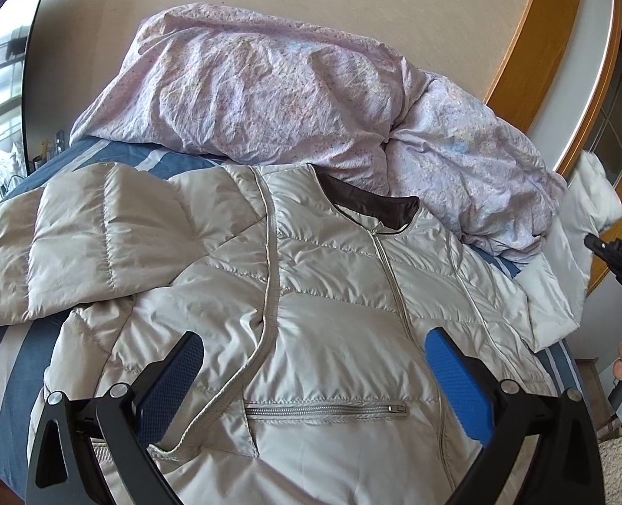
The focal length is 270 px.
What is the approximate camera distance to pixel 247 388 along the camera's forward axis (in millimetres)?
150

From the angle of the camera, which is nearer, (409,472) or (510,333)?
(409,472)

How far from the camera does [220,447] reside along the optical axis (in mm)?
120

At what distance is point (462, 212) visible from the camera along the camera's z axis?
18.21 inches

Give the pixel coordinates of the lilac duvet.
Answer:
(271, 90)

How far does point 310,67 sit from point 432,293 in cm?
38.5

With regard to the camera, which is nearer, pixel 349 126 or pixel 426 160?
pixel 349 126

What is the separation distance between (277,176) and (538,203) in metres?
0.630

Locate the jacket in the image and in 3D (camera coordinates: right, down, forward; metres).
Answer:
(325, 285), at (0.013, 0.031, 0.246)

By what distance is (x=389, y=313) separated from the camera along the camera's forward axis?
24.9 centimetres

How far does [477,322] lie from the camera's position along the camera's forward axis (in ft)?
0.983

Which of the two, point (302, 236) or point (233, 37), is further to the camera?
point (233, 37)

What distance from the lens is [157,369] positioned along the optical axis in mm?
74

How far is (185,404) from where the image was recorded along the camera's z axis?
0.130m

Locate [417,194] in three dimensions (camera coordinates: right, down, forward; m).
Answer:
(0.195, -0.108, 0.456)

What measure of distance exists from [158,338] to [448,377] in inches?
6.80

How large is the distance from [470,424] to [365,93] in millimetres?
481

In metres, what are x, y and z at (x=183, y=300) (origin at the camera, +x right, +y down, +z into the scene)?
(-0.093, 0.035, 0.177)

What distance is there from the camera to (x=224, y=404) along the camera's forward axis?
139 mm
